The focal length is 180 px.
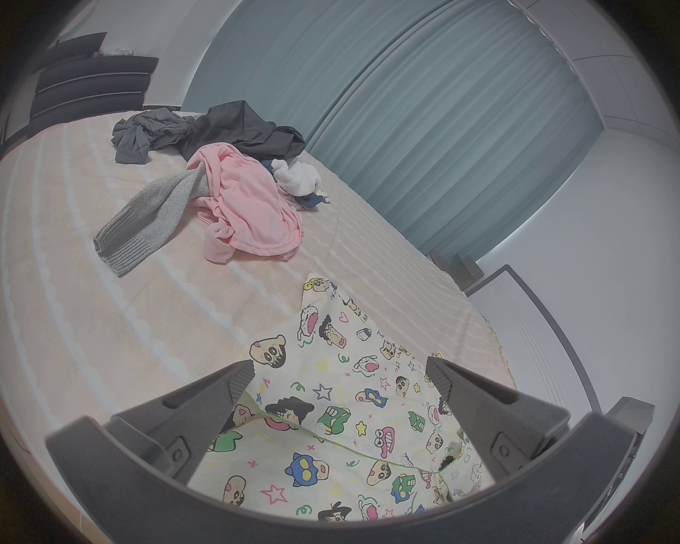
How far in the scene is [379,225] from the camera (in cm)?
96.9

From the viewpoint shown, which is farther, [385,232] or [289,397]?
[385,232]

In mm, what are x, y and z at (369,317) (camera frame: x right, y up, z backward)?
(65, -99, -393)

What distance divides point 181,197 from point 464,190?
5.351 feet

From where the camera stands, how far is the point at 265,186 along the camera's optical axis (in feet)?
0.988

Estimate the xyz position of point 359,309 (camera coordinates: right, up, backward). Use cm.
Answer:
(4.1, -7.6, -36.9)

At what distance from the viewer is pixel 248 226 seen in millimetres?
270

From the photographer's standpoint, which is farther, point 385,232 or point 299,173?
point 385,232

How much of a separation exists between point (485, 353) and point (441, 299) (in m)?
0.316

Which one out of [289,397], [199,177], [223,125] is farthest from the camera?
[223,125]

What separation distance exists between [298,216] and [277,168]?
0.362 feet

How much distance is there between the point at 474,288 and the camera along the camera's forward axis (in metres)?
1.288

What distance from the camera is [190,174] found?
21.3cm

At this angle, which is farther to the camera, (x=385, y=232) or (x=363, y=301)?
(x=385, y=232)

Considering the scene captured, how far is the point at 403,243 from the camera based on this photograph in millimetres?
1056

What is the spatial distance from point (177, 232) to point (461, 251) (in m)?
1.901

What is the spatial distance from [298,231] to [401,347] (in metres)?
0.335

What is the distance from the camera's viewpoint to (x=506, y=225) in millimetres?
1229

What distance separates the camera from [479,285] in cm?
126.0

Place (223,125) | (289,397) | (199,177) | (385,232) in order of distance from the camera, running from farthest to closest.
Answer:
(385,232) → (223,125) → (199,177) → (289,397)

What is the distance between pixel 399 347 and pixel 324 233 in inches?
13.61

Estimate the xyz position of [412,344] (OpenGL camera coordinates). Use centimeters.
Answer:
(18.9, -18.8, -43.4)

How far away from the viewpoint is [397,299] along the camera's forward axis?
0.539 metres
